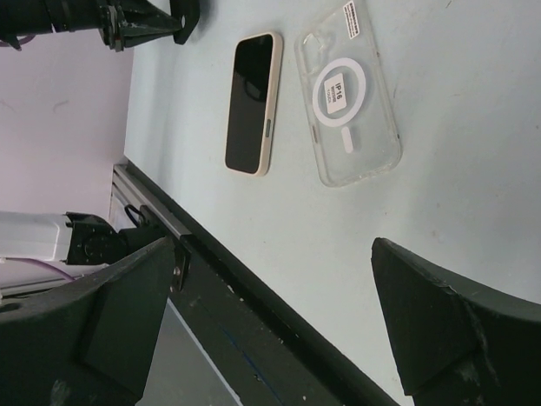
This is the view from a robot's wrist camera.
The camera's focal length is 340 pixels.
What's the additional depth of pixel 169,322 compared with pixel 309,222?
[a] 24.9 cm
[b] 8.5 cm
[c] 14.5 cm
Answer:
[a]
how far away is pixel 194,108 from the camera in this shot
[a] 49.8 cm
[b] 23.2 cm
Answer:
[a]
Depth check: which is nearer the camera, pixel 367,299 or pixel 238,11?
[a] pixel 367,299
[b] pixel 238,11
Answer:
[a]
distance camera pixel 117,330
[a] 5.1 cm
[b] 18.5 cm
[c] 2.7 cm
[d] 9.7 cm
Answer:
[d]
